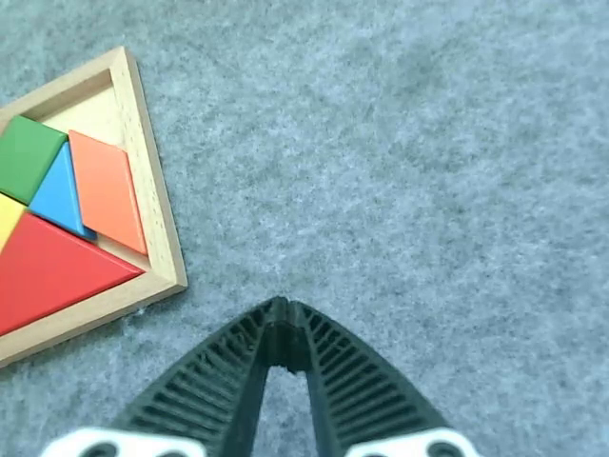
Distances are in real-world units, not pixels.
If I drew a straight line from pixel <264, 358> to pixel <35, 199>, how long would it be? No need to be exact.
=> 139 millimeters.
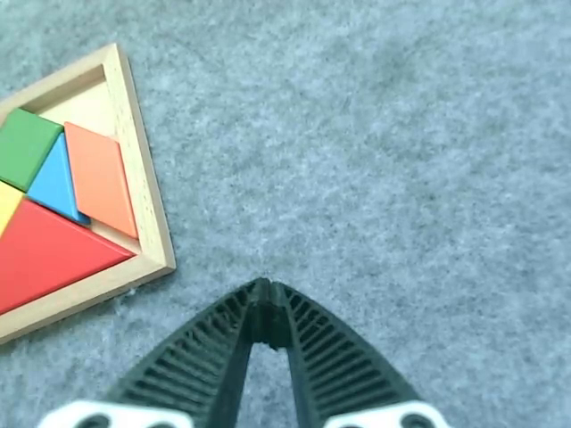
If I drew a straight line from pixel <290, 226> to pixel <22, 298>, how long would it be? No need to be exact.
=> 118 millimeters.
